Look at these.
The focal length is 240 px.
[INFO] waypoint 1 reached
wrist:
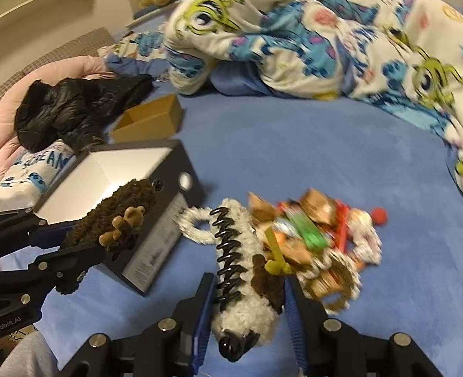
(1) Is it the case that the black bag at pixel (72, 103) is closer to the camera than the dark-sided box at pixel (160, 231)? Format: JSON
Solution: {"estimate": false}
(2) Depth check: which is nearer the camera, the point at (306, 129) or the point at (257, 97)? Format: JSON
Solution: {"estimate": "point at (306, 129)"}
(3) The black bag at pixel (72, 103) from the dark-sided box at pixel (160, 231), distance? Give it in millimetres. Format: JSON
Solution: {"estimate_mm": 807}
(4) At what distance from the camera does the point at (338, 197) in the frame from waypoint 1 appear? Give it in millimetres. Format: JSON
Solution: {"estimate_mm": 337}
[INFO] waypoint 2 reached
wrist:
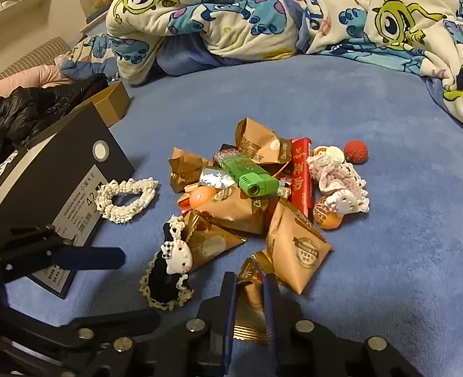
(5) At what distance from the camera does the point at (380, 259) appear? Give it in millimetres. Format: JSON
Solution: {"estimate_mm": 133}
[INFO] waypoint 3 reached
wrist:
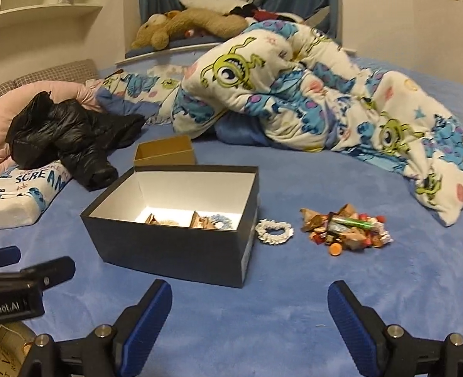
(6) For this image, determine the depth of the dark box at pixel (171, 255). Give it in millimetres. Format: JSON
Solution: {"estimate_mm": 356}
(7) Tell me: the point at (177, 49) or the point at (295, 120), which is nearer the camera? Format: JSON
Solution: {"estimate": "point at (295, 120)"}
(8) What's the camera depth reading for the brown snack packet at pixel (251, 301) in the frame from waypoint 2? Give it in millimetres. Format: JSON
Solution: {"estimate_mm": 118}
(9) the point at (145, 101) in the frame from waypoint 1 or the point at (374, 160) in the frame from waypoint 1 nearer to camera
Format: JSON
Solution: {"estimate": "point at (374, 160) in the frame from waypoint 1"}
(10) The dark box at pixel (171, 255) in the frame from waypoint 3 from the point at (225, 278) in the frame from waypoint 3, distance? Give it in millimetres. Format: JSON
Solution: {"estimate_mm": 93}
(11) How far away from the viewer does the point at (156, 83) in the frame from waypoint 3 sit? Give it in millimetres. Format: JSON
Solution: {"estimate_mm": 1400}
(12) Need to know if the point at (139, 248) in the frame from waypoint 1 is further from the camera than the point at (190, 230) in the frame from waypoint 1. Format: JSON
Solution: {"estimate": false}
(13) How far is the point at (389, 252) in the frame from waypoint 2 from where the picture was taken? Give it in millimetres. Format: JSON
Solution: {"estimate_mm": 133}
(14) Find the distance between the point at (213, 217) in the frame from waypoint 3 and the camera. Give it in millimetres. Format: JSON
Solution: {"estimate_mm": 520}
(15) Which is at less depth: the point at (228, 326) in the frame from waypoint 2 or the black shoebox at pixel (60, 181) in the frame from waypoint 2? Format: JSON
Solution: {"estimate": "point at (228, 326) in the frame from waypoint 2"}
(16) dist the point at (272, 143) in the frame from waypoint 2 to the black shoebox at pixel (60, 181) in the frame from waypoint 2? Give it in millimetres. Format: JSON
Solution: {"estimate_mm": 223}
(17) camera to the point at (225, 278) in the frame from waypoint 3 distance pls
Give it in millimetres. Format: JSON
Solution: {"estimate_mm": 358}
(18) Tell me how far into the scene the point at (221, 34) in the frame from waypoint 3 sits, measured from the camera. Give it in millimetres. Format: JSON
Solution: {"estimate_mm": 1183}
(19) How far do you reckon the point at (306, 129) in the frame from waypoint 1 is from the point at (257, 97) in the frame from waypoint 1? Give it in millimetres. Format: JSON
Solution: {"estimate_mm": 273}
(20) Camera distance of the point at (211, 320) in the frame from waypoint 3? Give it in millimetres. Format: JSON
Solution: {"estimate_mm": 318}
